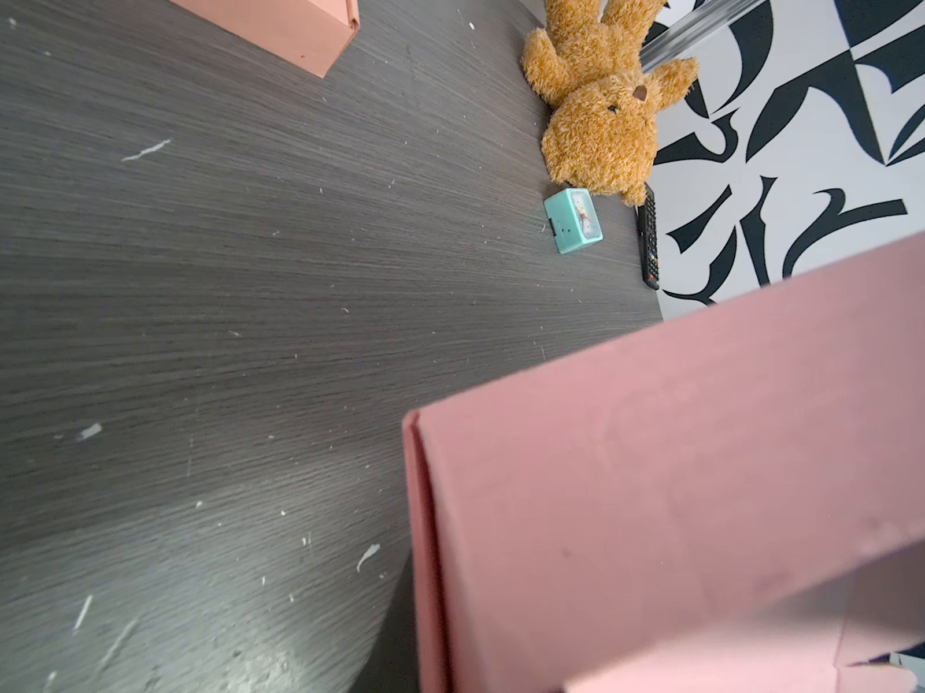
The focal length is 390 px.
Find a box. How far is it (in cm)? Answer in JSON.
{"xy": [570, 208], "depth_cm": 41.7}
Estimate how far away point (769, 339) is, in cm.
6.5
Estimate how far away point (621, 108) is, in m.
0.430
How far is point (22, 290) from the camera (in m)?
0.140
